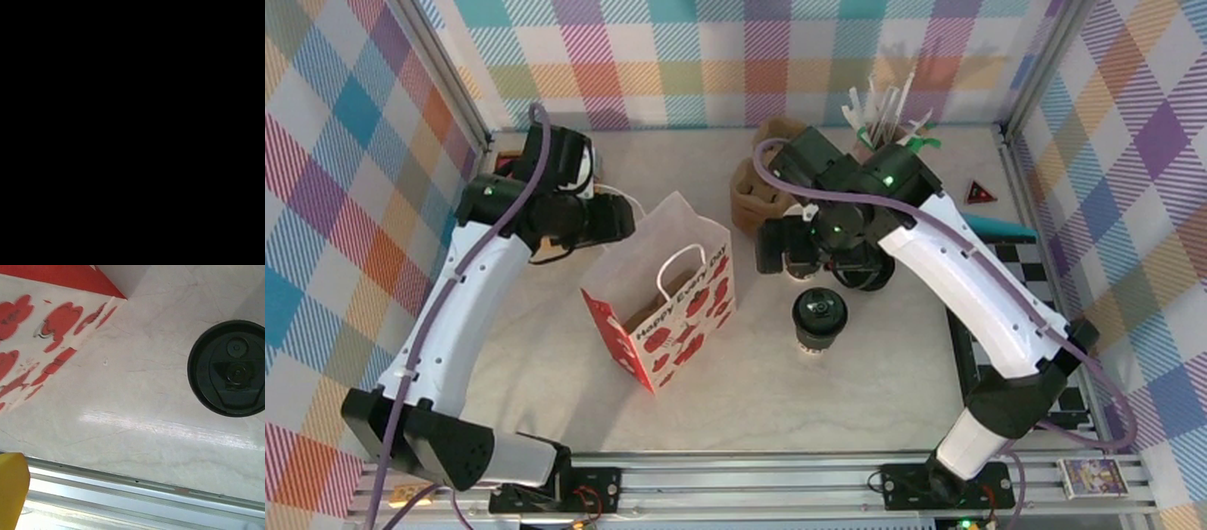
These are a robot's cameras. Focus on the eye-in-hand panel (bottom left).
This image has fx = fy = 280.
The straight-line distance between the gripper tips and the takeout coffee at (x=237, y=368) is 6 in.
